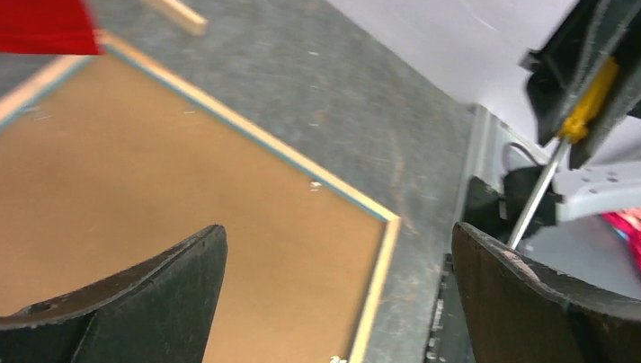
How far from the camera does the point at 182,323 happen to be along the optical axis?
109 millimetres

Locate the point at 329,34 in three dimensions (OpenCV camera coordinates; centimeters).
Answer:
(1.6, -25.6, 67.7)

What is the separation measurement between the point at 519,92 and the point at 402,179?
349mm

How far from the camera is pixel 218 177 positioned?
1.475ft

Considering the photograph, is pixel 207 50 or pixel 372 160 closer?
pixel 207 50

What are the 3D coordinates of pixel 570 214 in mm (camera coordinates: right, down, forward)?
(330, 43, 492)

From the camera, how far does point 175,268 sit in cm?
10.4

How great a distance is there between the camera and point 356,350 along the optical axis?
423 millimetres

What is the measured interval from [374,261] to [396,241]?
0.059 m

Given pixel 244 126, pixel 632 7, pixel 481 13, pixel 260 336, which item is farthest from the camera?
pixel 481 13

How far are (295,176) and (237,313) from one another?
7.17 inches

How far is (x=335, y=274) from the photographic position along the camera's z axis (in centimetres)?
46.2

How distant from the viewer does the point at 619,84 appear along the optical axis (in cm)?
20.5

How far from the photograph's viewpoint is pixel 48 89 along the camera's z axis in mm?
409

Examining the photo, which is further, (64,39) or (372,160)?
(372,160)

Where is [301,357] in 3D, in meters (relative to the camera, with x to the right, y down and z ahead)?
(-0.019, 0.182, 0.401)

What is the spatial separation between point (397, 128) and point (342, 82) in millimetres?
119

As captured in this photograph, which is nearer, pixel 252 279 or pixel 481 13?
pixel 252 279

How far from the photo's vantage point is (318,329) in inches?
16.62

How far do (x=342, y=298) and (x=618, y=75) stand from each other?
343mm

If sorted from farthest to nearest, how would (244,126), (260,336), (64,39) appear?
(244,126), (260,336), (64,39)

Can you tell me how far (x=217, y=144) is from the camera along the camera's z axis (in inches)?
18.44

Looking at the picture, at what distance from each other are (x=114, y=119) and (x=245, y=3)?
30.3cm
